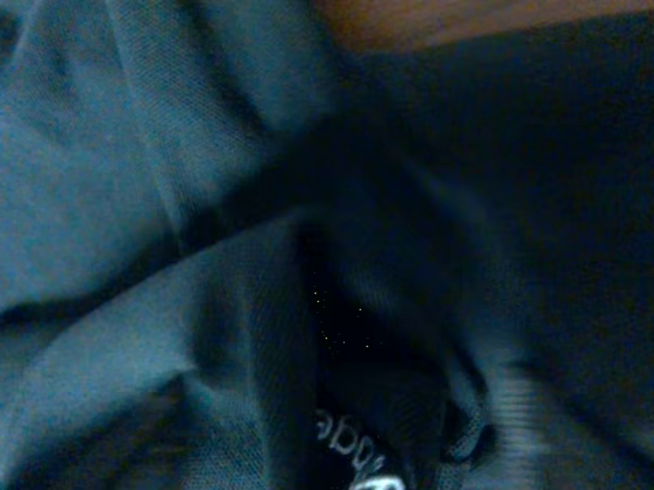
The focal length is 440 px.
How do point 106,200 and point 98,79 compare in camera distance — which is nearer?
point 98,79

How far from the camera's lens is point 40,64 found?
13.1cm

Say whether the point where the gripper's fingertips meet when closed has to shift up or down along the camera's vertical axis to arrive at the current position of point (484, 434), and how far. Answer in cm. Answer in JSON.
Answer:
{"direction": "down", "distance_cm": 1.9}

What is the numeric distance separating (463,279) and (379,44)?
0.061 m

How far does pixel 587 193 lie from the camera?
0.318 ft

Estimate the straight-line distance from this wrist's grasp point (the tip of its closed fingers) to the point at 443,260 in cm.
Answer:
4.4

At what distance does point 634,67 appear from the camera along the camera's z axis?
8.5 centimetres

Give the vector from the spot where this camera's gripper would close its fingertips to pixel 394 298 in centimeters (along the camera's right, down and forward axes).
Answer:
(1.4, -2.0, 2.3)

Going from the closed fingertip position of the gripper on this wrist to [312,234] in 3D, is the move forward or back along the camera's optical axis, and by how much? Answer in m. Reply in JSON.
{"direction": "forward", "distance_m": 0.024}

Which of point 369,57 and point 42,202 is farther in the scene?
point 42,202

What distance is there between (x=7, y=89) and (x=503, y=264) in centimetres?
15.1

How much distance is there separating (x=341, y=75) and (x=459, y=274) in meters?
0.057

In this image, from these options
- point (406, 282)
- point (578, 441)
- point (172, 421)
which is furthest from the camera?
point (406, 282)

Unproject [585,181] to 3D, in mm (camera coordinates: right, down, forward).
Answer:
(58, -14, 96)

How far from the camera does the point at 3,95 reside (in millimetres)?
137

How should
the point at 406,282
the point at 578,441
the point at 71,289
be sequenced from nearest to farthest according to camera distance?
the point at 578,441
the point at 406,282
the point at 71,289

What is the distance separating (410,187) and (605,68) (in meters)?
0.048

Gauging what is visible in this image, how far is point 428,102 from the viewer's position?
10.1 centimetres

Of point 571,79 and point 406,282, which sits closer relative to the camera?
point 571,79

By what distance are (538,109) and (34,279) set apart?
7.32 inches

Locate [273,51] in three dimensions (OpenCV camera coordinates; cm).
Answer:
(-1.3, -4.6, 10.5)

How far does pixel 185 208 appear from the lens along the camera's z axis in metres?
0.131

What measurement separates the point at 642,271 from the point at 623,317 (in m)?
0.012

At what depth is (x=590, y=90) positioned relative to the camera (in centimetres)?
8.9

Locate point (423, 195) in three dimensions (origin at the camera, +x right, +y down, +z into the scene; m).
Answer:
(0.024, -0.012, 0.109)

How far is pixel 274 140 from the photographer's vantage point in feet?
0.375

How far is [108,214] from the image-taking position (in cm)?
15.3
